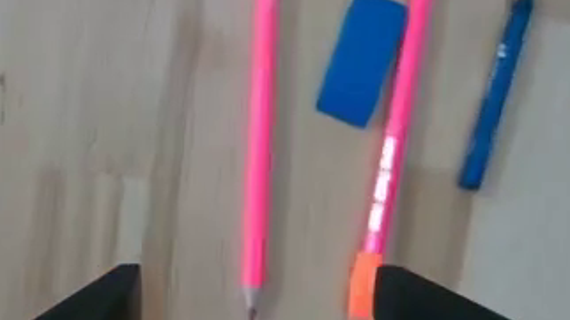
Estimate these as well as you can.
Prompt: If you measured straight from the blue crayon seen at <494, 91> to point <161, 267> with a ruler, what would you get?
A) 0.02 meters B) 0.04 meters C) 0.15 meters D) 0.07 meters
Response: C) 0.15 meters

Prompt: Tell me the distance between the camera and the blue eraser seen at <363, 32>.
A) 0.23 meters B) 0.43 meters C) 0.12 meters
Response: A) 0.23 meters

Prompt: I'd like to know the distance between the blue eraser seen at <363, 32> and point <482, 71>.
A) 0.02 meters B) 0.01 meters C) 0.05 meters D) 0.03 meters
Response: C) 0.05 meters

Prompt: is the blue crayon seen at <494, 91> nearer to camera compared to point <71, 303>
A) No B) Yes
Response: A) No

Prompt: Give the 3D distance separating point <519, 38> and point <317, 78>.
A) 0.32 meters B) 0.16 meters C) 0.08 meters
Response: C) 0.08 meters

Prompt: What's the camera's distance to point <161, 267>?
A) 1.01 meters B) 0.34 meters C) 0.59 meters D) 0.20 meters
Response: D) 0.20 meters

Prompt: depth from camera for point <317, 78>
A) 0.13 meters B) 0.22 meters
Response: B) 0.22 meters

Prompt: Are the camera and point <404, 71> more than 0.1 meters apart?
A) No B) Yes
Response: B) Yes

